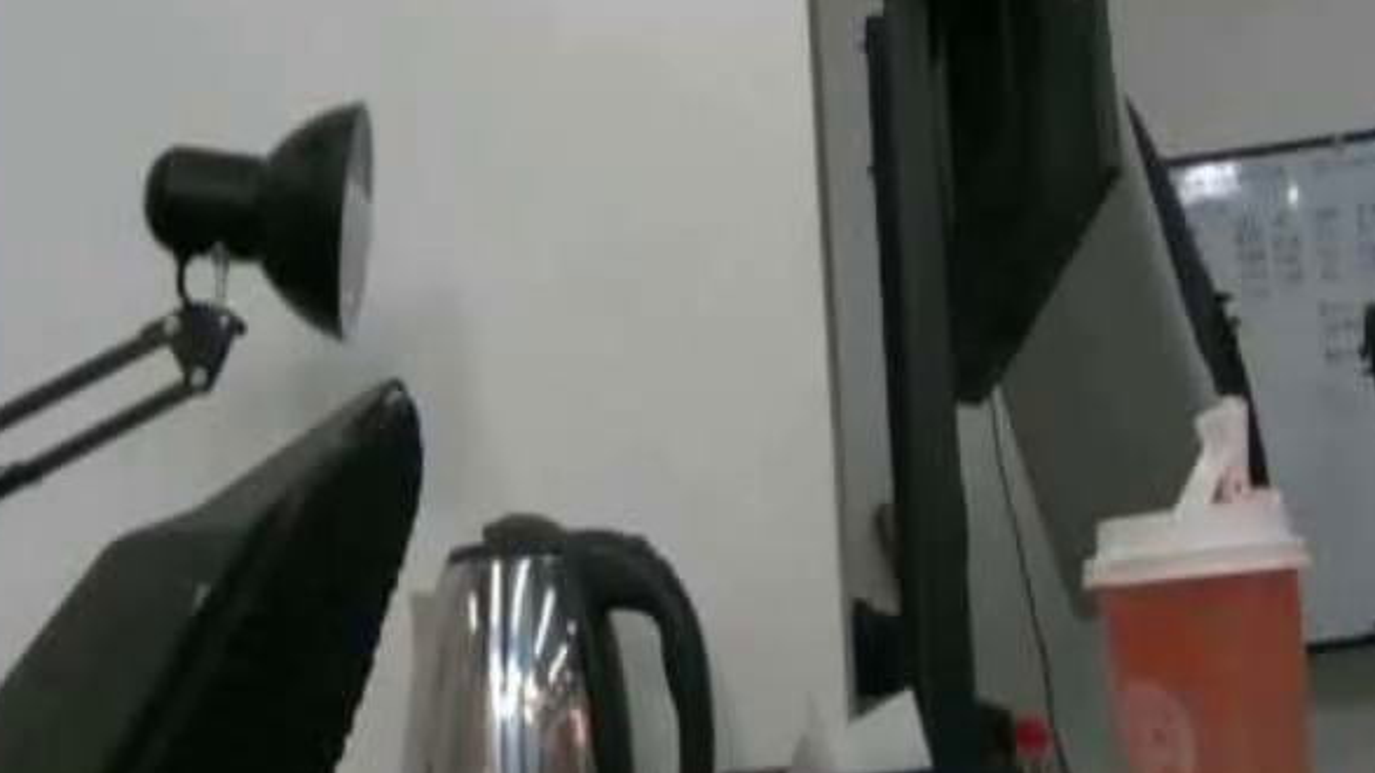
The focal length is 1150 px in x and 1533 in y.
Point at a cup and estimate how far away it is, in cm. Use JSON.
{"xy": [1193, 584], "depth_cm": 43.5}
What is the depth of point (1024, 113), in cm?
94.7
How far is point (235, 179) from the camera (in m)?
0.74
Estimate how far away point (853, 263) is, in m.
2.77
